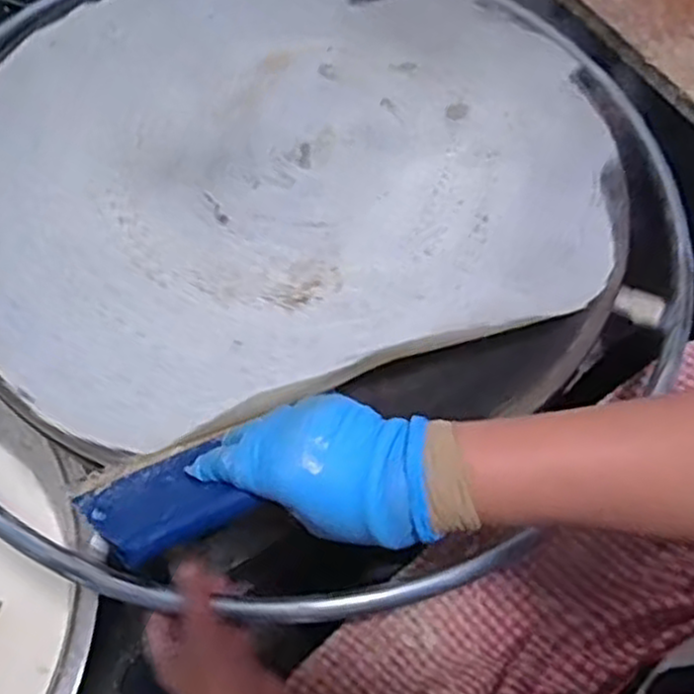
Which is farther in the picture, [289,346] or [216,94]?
[216,94]

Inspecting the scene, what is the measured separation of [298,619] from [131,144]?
41.5 cm

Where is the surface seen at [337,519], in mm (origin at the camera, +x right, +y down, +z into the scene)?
(-7, 89, 394)

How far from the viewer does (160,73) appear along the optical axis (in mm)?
680

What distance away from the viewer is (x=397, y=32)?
722mm

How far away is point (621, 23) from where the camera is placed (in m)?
0.790

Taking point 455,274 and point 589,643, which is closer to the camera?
point 589,643

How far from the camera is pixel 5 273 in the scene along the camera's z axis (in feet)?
1.871

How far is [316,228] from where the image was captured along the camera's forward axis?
614 millimetres

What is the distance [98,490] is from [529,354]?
32.1cm

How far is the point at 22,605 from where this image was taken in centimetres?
75.0

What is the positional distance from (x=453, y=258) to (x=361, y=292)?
0.081 metres

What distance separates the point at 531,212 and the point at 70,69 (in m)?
0.436

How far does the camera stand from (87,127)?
25.59 inches

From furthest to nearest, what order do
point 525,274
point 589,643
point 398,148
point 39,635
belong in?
point 39,635 > point 398,148 > point 525,274 > point 589,643

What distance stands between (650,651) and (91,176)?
0.557 m

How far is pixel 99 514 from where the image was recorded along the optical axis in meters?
0.455

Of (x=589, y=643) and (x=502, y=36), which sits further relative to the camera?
(x=502, y=36)

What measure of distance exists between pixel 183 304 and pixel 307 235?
0.117 m

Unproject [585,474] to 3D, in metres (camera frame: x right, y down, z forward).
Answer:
(0.113, 0.061, 0.380)

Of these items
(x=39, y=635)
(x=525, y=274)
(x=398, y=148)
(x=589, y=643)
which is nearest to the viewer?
(x=589, y=643)

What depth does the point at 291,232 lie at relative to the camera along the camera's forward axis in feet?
2.005

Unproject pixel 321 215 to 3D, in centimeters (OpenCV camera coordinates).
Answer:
(-2.3, -10.9, 62.1)
